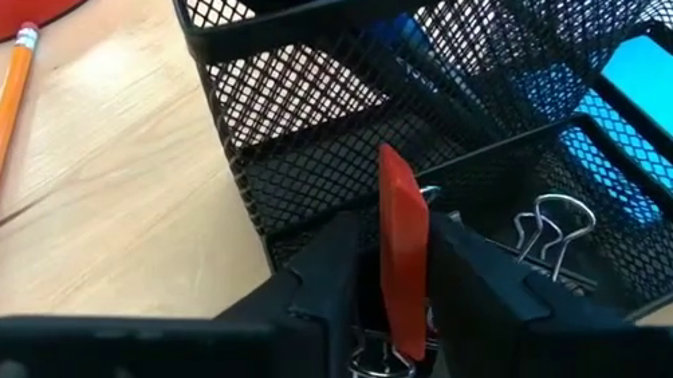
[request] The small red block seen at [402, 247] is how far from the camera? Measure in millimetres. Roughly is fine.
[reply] 88
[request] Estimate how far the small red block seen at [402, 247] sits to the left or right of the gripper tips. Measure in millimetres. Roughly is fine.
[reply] right 3
